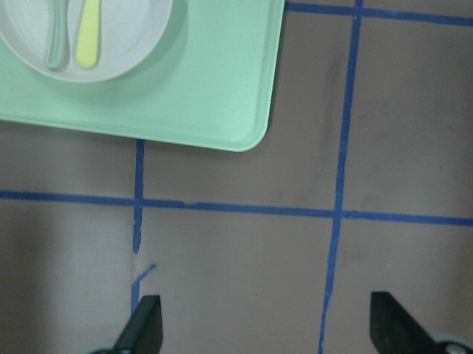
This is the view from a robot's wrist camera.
Question: If you cut the photo in half but wanted to keep the spoon @ (89, 32), which half would you throw away, left or right?
Answer: Right

Question: If a tool sits on the right side of the spoon @ (89, 32) in the camera's view and pushes it sideways, will the spoon @ (89, 32) move away from the gripper?
Answer: Yes

